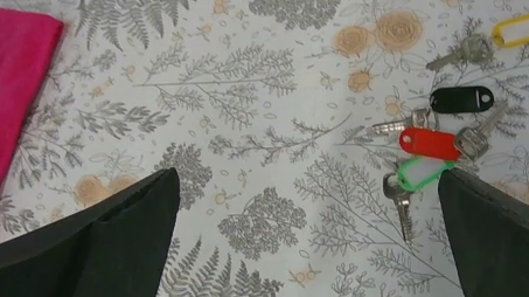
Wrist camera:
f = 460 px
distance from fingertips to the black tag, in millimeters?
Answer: About 246 mm straight-line.
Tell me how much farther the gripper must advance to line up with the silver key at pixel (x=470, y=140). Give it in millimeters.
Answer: It's 130 mm.
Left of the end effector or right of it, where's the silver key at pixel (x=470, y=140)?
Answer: Right, that's it.
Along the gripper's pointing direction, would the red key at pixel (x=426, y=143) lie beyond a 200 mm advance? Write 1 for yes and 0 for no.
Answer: 0
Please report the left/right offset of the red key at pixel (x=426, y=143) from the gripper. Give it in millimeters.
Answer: That's 88 mm to the right.
